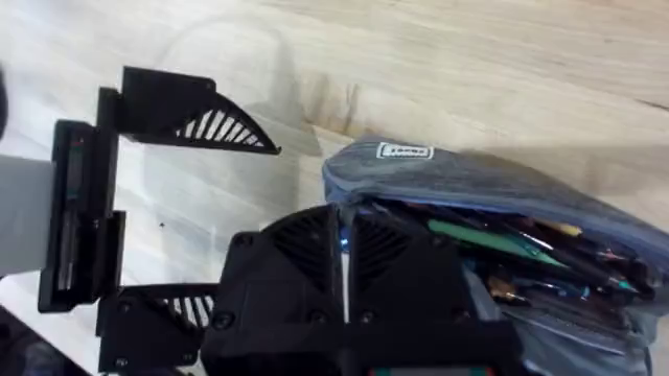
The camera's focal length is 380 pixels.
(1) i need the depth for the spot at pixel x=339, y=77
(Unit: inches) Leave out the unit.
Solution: 13.3
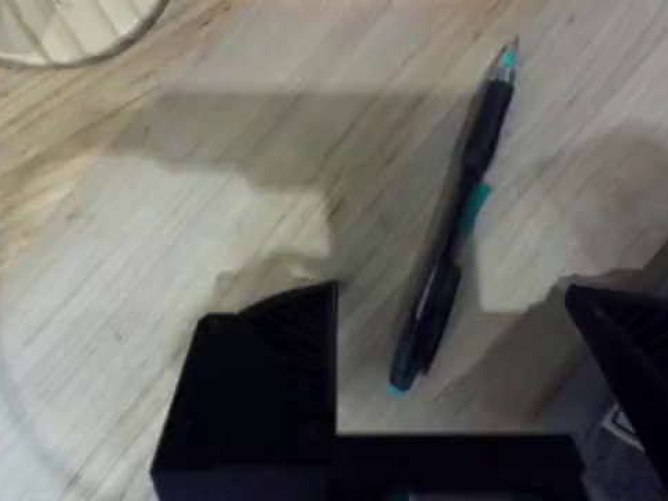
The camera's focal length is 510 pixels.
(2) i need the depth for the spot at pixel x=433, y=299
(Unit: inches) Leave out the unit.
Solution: 8.0
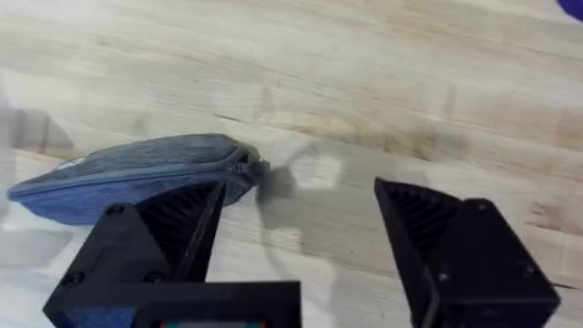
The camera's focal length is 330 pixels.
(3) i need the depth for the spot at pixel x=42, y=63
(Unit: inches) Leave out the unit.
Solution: 15.6
